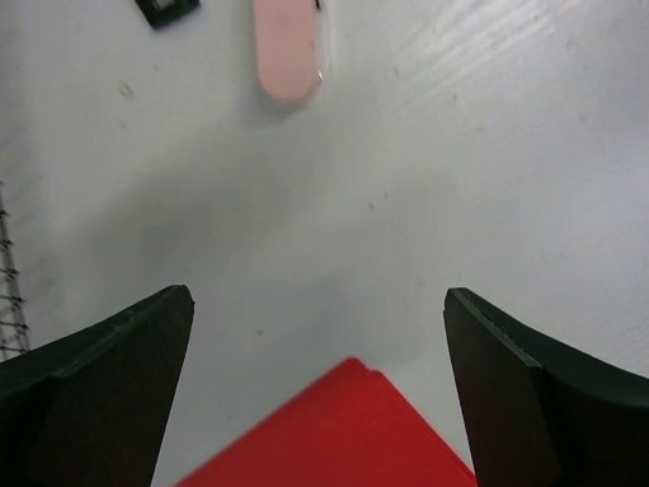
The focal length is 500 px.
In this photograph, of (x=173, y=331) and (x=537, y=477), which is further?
(x=173, y=331)

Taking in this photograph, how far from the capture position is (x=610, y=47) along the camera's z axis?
203 millimetres

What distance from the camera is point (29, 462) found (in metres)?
0.07

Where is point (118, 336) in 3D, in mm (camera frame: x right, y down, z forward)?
(-43, 19, 104)

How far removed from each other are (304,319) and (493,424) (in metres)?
0.15

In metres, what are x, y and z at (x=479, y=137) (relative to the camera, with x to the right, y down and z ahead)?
(0.069, -0.047, 0.218)

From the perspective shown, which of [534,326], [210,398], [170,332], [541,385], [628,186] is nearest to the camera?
[541,385]

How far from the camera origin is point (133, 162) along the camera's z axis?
23.5 centimetres

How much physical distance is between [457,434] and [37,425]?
230 millimetres

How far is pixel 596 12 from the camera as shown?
200 mm

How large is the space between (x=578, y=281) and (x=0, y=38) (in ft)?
0.95

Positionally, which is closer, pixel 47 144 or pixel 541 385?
pixel 541 385

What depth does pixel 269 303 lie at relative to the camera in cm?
25.0

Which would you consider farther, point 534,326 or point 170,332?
point 534,326

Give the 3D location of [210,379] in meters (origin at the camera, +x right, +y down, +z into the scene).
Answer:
(-0.061, 0.072, 0.266)

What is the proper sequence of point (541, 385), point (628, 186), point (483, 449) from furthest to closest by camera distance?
point (628, 186)
point (483, 449)
point (541, 385)

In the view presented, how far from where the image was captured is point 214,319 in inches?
10.05

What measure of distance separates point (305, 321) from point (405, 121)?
0.356ft

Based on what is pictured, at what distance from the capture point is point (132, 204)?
0.24 metres

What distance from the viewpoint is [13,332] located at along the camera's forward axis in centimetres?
26.8

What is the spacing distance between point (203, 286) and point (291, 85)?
116mm

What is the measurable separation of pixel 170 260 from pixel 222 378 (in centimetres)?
6.9

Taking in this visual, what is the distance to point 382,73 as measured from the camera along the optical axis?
8.43 inches
